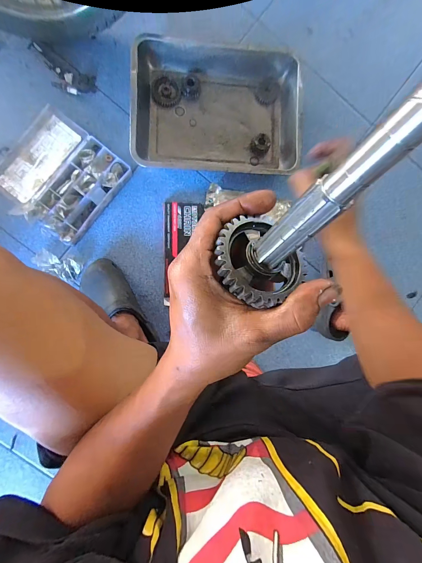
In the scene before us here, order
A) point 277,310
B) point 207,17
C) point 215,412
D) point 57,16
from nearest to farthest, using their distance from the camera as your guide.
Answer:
point 277,310 < point 215,412 < point 57,16 < point 207,17

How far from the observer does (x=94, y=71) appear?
630 millimetres

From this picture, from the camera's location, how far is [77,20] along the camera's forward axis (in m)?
0.59

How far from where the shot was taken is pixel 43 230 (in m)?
0.60

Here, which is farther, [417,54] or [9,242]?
[417,54]

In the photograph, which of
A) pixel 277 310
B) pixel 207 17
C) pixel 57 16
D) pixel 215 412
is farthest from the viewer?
pixel 207 17

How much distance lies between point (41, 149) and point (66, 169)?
0.08m

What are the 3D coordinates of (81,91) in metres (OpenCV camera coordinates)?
(-0.301, -0.443, 0.627)

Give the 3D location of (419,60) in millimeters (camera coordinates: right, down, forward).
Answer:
(551, -584, 711)

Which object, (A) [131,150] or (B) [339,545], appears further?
(A) [131,150]

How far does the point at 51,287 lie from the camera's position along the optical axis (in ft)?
0.75

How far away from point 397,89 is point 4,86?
0.96m

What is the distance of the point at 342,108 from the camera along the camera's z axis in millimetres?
698

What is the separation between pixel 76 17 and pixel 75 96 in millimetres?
154

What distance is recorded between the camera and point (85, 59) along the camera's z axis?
0.62 m

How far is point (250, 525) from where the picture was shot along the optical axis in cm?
19.0

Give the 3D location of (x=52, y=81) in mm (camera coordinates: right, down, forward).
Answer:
(-357, -450, 607)

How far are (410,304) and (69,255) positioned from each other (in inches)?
34.94

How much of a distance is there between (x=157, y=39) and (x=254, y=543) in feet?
2.71

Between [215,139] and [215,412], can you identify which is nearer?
[215,412]

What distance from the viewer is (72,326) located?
0.24 meters

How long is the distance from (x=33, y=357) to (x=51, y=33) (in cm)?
74.8

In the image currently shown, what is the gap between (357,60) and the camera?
2.301ft
